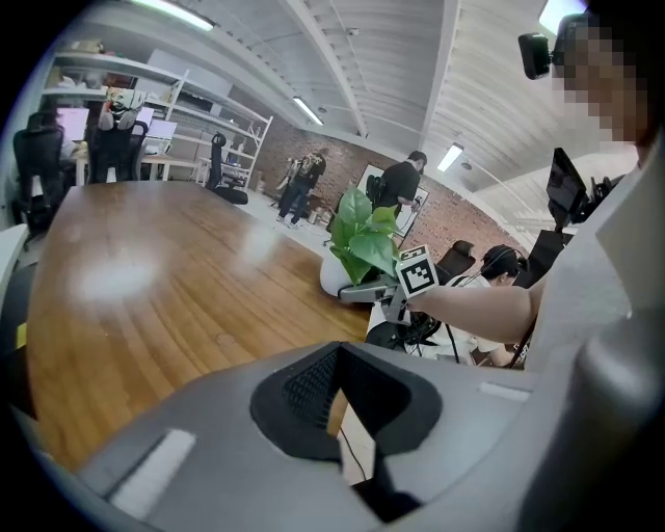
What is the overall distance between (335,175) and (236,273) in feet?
14.121

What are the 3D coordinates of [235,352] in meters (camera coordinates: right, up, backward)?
(-0.113, -0.096, -0.145)

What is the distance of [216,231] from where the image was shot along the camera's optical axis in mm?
326

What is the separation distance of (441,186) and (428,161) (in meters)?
0.709

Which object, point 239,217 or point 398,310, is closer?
point 398,310

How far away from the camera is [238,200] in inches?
70.42

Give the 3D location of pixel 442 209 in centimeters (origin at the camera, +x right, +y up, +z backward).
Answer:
(253.7, 138.7, -327.5)

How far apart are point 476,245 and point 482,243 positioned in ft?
0.589

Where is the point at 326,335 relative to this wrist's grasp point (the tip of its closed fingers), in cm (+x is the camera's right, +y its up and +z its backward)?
(-2.4, -5.3, -12.3)

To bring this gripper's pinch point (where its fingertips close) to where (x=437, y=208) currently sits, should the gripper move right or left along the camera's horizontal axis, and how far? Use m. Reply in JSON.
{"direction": "right", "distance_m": 2.427}

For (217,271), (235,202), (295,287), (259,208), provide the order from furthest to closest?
(259,208) > (235,202) > (295,287) > (217,271)

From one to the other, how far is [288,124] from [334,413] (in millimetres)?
5852

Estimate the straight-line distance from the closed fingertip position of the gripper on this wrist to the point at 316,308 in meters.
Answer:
0.173

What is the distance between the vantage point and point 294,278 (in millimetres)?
320

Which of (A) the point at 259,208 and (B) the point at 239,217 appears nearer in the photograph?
(B) the point at 239,217

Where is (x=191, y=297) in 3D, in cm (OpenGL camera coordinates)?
(-19.5, -4.2, -16.6)

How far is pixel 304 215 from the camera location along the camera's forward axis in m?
4.184

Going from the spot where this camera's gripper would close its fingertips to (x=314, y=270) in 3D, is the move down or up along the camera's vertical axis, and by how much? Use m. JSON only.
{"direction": "up", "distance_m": 0.043}

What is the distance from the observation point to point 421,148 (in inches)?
99.69

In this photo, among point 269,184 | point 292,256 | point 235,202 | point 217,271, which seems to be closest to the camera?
point 217,271

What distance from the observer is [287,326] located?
8.37 inches

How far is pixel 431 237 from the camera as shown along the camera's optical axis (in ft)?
11.558

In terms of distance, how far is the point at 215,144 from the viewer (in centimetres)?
123.9

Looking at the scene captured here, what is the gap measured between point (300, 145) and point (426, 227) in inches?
160.21

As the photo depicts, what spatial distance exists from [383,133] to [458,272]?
11.812 feet

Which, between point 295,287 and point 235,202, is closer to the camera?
point 295,287

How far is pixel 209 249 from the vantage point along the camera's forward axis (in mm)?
260
